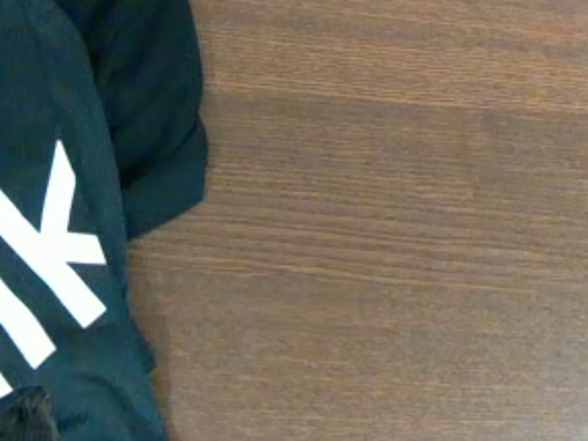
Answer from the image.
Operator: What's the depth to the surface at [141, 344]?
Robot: Approximately 37.1 centimetres
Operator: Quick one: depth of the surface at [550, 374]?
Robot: Approximately 36.0 centimetres
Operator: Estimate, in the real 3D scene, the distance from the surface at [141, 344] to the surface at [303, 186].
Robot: Approximately 12.1 centimetres
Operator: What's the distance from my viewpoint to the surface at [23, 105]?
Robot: Approximately 37.0 centimetres
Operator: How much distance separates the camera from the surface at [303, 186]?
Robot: Approximately 38.3 centimetres
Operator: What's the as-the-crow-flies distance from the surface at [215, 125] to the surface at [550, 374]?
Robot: Approximately 23.7 centimetres
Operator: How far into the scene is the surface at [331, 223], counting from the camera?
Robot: Approximately 37.9 centimetres
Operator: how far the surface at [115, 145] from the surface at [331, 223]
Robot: Approximately 12.5 centimetres
